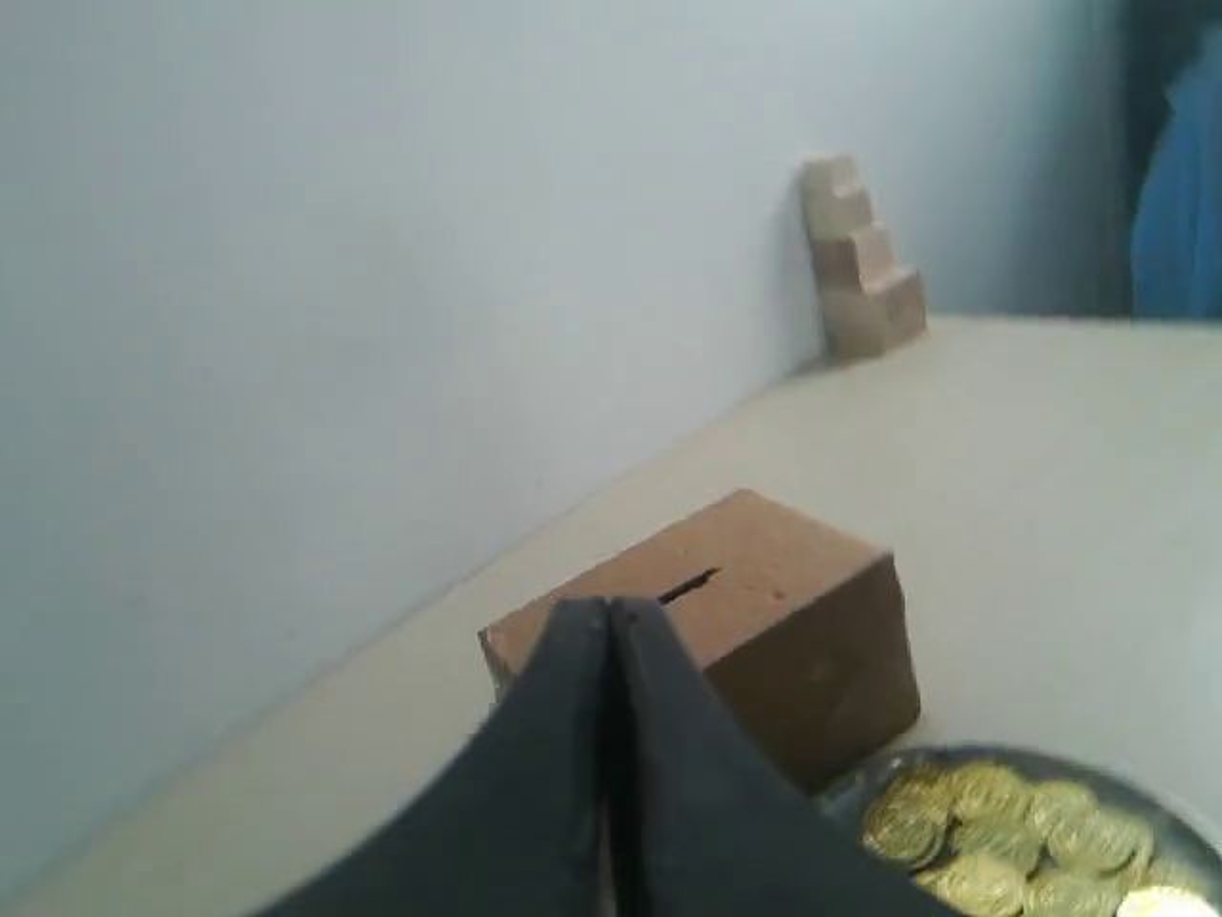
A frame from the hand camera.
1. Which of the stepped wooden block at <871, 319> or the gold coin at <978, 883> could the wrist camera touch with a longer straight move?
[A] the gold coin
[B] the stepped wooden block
B
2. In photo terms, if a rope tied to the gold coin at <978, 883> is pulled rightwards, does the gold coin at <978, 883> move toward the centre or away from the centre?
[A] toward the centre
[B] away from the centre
B
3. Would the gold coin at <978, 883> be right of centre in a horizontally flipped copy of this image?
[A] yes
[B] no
B
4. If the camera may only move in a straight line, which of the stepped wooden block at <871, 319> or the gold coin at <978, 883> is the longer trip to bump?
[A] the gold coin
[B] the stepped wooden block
B
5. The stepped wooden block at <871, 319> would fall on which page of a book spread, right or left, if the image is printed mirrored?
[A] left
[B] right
A
